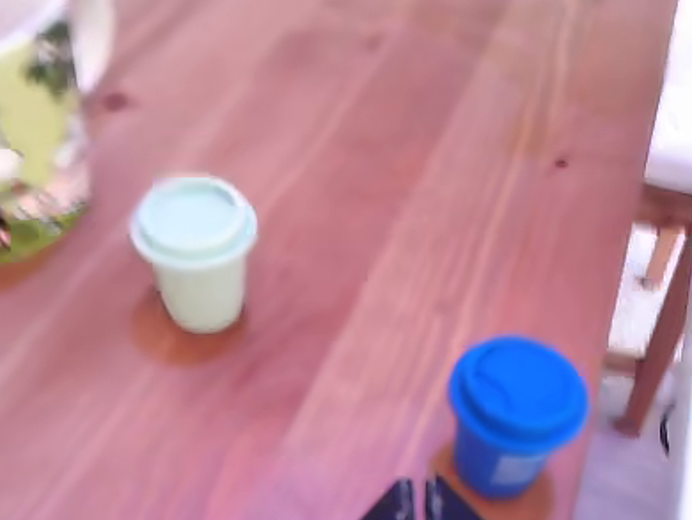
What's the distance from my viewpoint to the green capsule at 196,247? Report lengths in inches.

9.2

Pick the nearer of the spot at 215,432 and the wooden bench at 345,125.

spot at 215,432

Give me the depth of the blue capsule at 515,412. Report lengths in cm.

19.7

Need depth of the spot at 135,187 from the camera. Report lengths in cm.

31.3

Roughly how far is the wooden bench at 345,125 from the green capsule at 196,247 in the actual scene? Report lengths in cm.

13.5

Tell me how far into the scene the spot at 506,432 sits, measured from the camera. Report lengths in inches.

7.6

